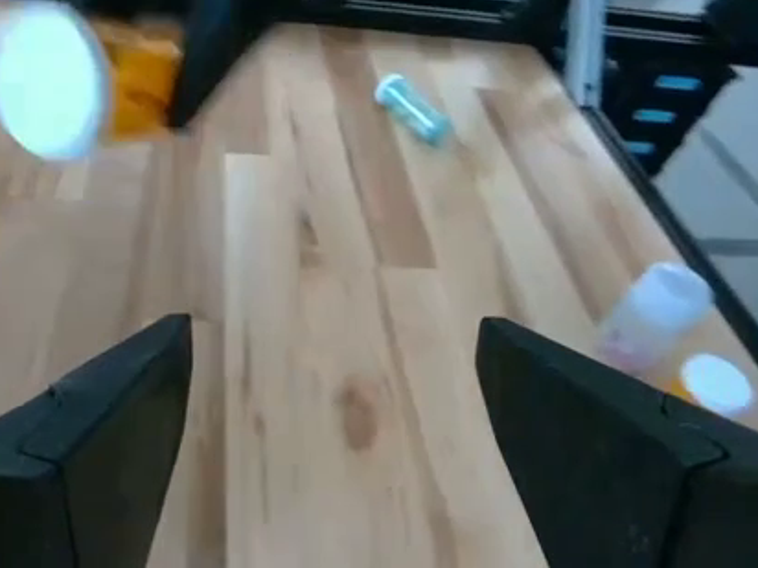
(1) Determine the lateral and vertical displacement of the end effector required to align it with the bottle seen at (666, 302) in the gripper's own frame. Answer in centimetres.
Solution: To center the bottle seen at (666, 302) on the tool axis, the gripper moves 17.9 centimeters to the right and 7.6 centimeters down.
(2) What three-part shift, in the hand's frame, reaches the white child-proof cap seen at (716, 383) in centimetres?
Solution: I'd say 18.0 centimeters to the right, 9.5 centimeters down and 13.2 centimeters forward.
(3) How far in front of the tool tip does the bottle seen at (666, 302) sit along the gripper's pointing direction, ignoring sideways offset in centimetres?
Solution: 17.6 centimeters along the approach axis.
